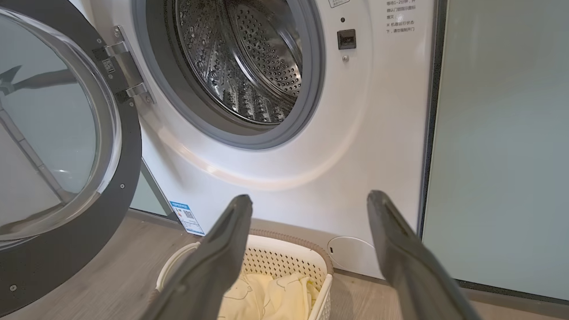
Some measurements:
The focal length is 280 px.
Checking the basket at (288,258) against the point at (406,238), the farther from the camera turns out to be the basket at (288,258).
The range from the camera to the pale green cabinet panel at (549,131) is 0.274 metres.
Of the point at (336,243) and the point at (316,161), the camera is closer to the point at (316,161).
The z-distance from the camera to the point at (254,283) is 0.575 metres.
